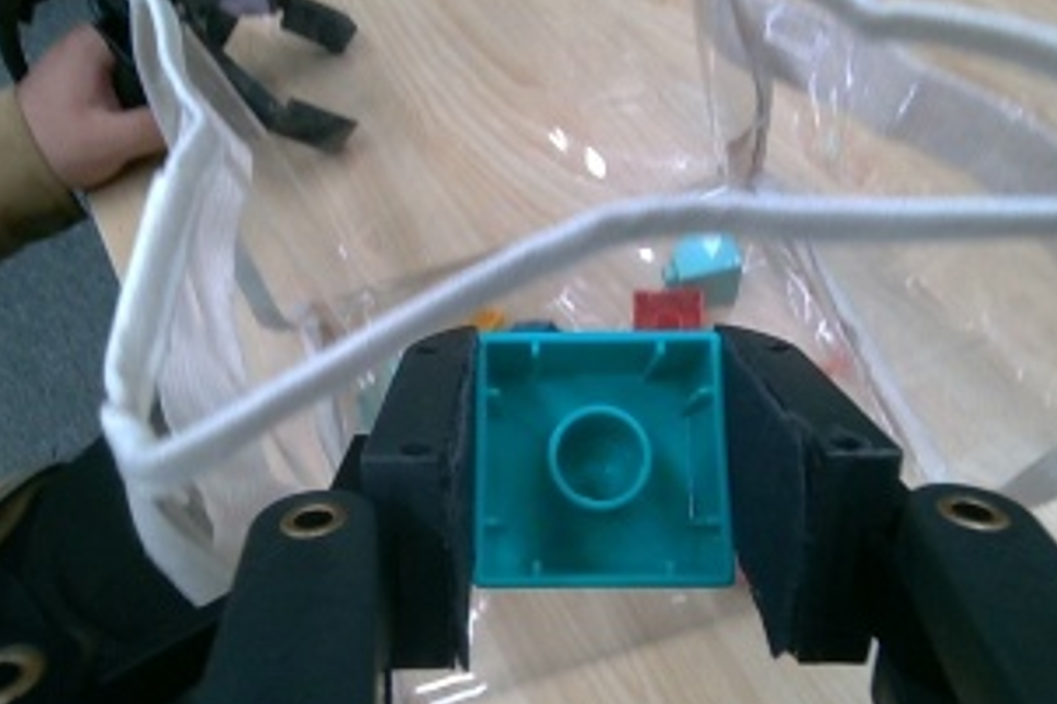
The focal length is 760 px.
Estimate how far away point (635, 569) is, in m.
0.093
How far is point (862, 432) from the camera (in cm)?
7.4
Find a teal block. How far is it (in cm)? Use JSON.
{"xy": [600, 446], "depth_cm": 9.6}
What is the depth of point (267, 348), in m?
0.372
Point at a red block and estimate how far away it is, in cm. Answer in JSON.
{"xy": [670, 309], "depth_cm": 33.4}
